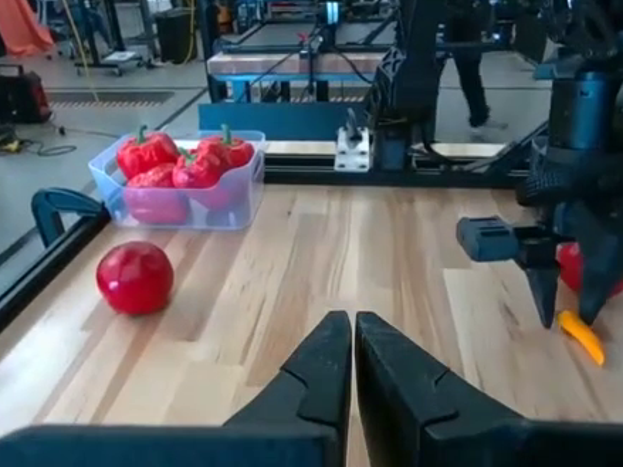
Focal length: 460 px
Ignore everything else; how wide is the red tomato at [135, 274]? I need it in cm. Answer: 6.4 centimetres.
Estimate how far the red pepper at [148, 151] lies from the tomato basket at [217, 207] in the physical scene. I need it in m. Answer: 0.126 metres.
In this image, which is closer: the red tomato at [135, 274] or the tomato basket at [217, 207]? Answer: The red tomato.
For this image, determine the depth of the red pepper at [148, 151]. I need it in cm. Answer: 57.5 centimetres.
